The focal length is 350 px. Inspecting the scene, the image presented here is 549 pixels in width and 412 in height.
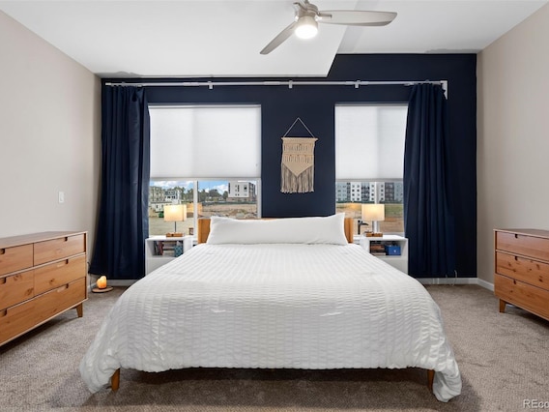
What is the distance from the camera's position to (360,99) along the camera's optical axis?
4225mm

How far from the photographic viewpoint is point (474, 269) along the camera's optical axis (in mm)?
4209

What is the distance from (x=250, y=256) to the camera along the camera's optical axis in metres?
2.72

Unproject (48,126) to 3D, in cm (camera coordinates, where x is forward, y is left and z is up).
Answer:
(331, 215, 76)

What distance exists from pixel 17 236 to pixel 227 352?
2.21 meters

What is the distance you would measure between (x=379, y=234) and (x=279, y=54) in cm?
228

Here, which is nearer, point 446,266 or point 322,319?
point 322,319

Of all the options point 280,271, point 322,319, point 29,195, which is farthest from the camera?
point 29,195

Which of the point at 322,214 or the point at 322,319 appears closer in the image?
the point at 322,319

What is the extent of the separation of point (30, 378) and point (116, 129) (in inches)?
116

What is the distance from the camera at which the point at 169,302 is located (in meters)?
1.77

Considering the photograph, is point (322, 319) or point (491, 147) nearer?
point (322, 319)

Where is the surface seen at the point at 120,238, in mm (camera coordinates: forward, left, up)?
(4155, 1844, -387)

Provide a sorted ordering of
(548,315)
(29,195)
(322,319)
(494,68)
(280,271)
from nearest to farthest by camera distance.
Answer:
(322,319)
(280,271)
(548,315)
(29,195)
(494,68)

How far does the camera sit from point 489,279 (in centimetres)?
396

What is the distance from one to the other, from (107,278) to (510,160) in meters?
4.73

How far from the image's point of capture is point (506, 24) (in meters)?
3.48

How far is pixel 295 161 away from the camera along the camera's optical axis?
4.19 metres

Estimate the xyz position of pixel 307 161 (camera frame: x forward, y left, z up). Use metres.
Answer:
(4.19, -0.40, 0.54)

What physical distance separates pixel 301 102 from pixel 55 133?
2.67 m

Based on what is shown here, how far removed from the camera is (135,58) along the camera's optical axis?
3635 mm

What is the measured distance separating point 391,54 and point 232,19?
225 centimetres

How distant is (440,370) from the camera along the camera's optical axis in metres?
1.66
